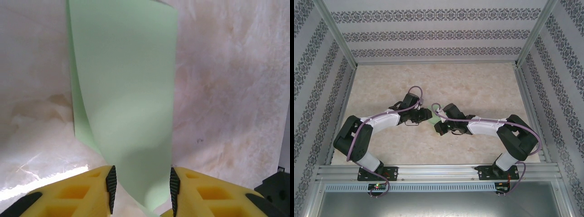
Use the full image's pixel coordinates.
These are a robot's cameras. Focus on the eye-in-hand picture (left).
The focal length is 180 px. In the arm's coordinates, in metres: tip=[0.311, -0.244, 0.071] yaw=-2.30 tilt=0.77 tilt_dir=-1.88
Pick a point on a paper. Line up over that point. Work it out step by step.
Paper: pixel (127, 90)
Spot straight below the gripper: (94, 145)
Offset right in the picture ≈ 0.030 m
Offset up in the picture ≈ 0.040 m
Picture right, in the arm's axes = (cos(yaw), sin(yaw)) = (cos(-2.30), sin(-2.30)) = (-0.666, -0.746)
Picture up, in the arm's axes = (-sin(yaw), cos(yaw)) = (0.746, -0.666)
Move = offset right × picture right + offset up × picture up = 0.030 × (-0.666, -0.746) + 0.040 × (0.746, -0.666) = (0.010, -0.049) m
Target = tip + move = (0.311, -0.244) + (0.010, -0.049) = (0.321, -0.293) m
Length of the move = √(0.010² + (-0.049)²) = 0.050 m
Lined up already (within 0.02 m)? 0.050 ≥ 0.02, so no
